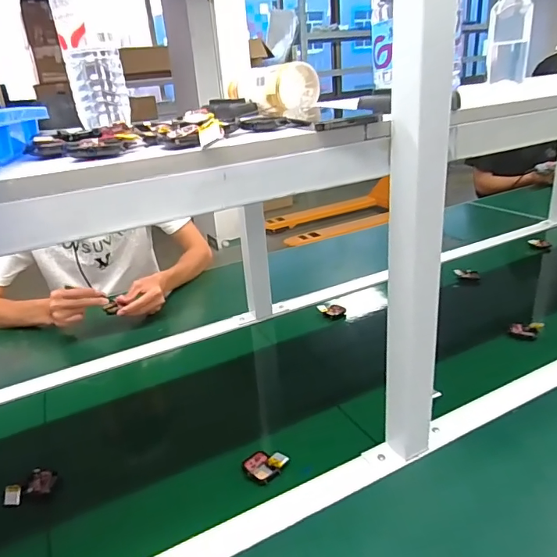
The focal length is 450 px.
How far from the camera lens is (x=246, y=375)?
1.25 meters

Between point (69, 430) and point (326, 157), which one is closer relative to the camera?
point (326, 157)

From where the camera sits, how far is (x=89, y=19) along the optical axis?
521mm

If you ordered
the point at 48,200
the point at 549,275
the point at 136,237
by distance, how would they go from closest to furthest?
the point at 48,200
the point at 136,237
the point at 549,275

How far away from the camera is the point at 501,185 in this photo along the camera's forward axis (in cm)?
163.2

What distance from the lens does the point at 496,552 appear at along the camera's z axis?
462 millimetres

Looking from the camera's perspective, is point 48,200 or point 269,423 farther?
point 269,423

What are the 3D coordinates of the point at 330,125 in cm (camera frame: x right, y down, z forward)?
(4.9, -14.4, 41.8)

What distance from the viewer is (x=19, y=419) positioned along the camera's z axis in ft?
2.42

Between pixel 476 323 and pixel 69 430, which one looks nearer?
pixel 476 323

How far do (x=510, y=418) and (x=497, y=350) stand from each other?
0.24 m

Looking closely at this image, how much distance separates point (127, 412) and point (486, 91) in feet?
3.63

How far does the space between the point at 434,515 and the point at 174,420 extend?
33.89 inches

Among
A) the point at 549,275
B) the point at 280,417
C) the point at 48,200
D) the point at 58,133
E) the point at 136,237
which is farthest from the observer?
the point at 549,275

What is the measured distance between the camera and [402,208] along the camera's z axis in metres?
0.46

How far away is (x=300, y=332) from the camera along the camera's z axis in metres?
0.93

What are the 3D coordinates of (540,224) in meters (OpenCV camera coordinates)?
(0.721, -0.150, 1.262)

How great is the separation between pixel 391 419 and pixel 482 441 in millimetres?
126

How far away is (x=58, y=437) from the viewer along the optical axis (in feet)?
3.71

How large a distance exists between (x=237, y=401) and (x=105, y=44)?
95.7 centimetres

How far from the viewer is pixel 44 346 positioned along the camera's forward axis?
930mm

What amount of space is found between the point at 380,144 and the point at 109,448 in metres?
1.07

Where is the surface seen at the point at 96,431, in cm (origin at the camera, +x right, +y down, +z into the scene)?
(-47.6, 39.8, 116.4)
